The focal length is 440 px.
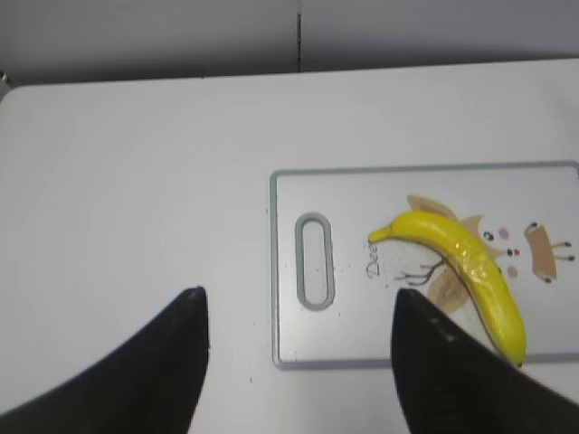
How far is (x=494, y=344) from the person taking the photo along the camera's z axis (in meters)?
0.452

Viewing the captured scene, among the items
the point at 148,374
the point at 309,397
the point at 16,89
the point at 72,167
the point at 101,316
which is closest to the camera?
the point at 148,374

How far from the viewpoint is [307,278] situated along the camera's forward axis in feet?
1.584

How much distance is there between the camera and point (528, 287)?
0.471 meters

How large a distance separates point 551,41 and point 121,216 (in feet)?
1.916

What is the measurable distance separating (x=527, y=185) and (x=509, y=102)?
11.4 centimetres

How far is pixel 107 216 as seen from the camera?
1.701 ft

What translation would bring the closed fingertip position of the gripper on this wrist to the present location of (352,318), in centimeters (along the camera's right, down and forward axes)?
(6.1, 8.8, 34.5)

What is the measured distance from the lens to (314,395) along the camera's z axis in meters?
0.444

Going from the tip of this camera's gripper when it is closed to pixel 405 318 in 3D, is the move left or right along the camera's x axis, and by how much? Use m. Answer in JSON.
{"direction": "right", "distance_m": 0.025}

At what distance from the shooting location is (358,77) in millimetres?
576

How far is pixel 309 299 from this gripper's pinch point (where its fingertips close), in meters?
0.361

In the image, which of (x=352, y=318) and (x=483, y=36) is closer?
(x=352, y=318)

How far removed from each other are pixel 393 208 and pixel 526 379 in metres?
0.435

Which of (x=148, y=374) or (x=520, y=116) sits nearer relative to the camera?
(x=148, y=374)

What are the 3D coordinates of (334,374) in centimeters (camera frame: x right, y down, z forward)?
(4.2, 17.3, 45.1)

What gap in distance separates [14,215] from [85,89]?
0.594 ft

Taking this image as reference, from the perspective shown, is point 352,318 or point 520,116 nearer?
point 352,318

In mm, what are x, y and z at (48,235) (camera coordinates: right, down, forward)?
(-279, 37, 512)

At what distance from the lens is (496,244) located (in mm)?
488

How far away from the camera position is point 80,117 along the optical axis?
56.7 cm

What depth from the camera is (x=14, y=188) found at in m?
0.535

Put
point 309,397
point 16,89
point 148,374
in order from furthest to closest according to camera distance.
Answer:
1. point 16,89
2. point 309,397
3. point 148,374

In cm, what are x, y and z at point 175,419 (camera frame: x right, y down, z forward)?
(-2.4, 4.5, 9.4)

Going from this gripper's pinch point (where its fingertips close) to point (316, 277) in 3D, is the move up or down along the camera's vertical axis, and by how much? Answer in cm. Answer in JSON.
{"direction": "down", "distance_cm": 4.8}

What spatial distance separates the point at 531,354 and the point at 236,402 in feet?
0.979

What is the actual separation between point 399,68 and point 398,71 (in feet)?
0.168
